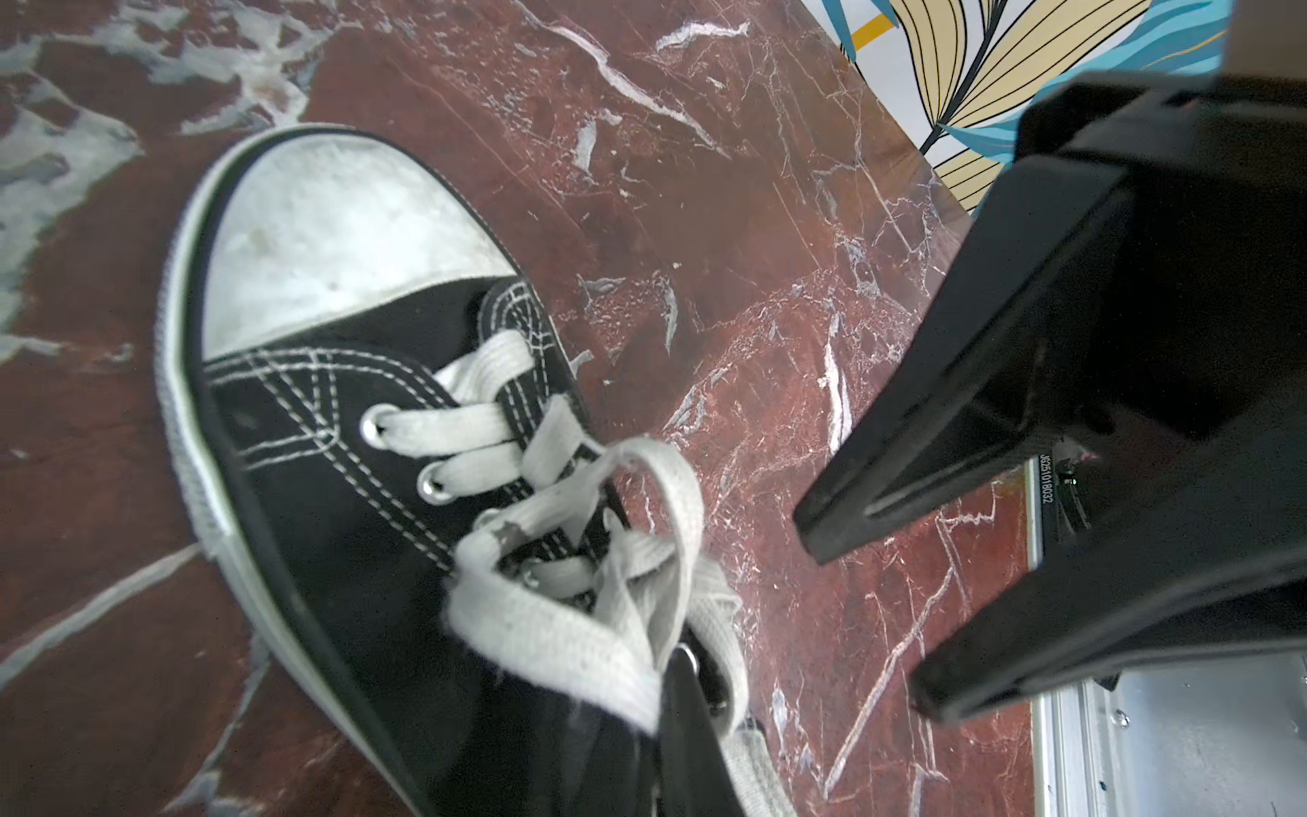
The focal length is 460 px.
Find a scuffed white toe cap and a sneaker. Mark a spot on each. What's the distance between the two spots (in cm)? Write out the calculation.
Scuffed white toe cap: at (342, 228), depth ~ 10.5 cm
Sneaker: at (392, 466), depth ~ 10.4 cm
Offset in the image plane ~ 5.3 cm
Depth offset = 10.5 - 10.4 = 0.1 cm
Distance = sqrt(offset in the image plane**2 + depth offset**2) = sqrt(5.3**2 + 0.1**2) = 5.3 cm
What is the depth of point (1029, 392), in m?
0.099
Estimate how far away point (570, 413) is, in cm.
10.8
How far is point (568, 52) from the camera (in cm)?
23.1
